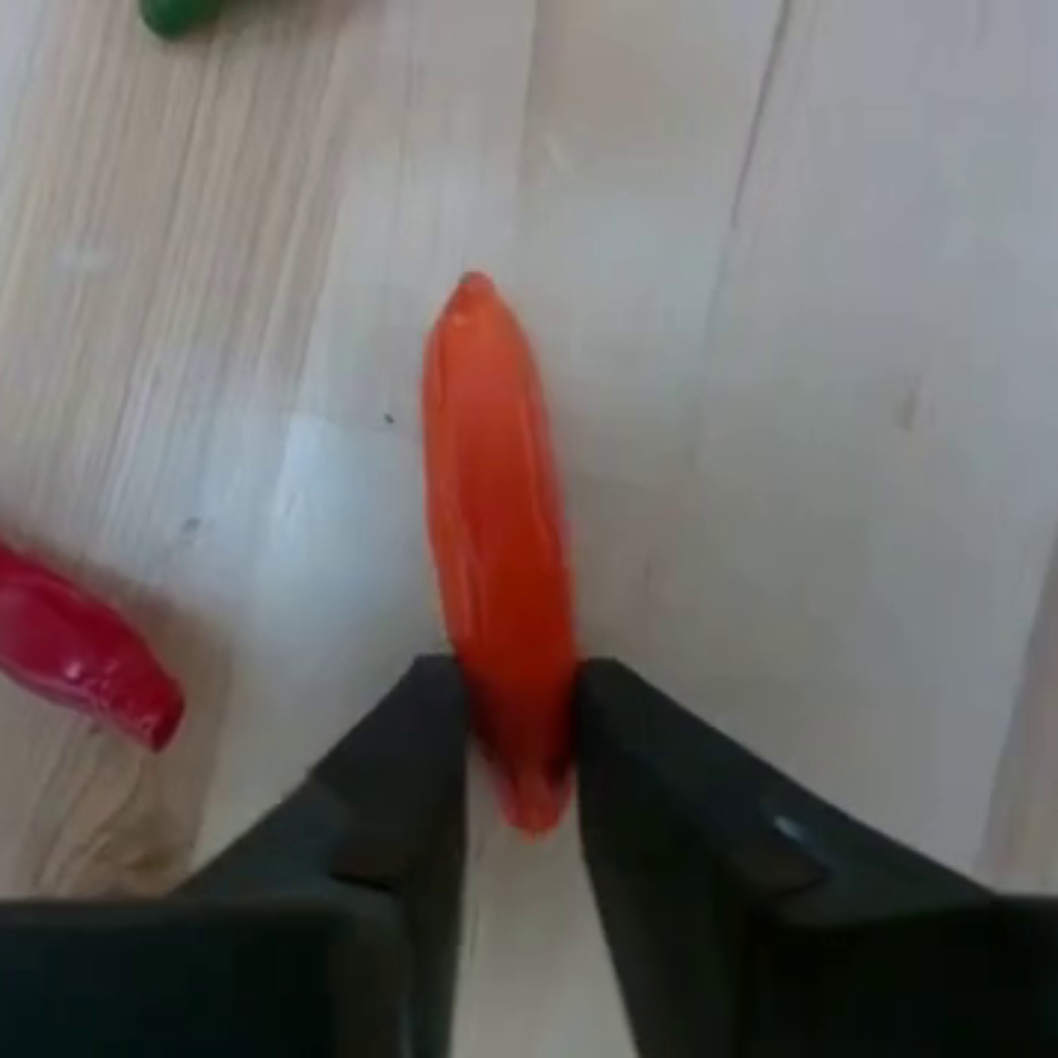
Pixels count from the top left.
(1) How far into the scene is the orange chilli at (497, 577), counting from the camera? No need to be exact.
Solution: The camera sees the orange chilli at (497, 577) at a depth of 10 cm.
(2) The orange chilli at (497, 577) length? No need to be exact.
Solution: In real life, the orange chilli at (497, 577) is about 6 cm long.
